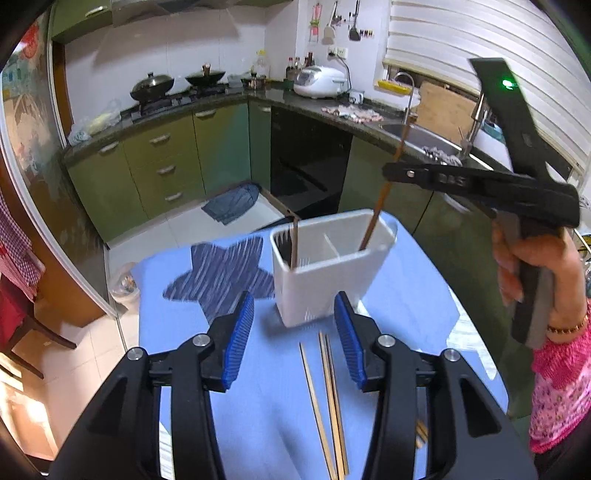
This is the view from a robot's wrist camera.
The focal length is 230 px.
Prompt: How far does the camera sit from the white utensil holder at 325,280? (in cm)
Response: Roughly 25 cm from the viewpoint.

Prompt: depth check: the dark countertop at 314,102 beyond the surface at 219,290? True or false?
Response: true

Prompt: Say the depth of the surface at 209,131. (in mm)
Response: 1301 mm.

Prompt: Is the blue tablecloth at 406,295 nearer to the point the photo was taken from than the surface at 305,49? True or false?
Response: true

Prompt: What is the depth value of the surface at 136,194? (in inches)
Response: 48 in.

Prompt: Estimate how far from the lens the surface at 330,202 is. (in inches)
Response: Roughly 46 in from the viewpoint.

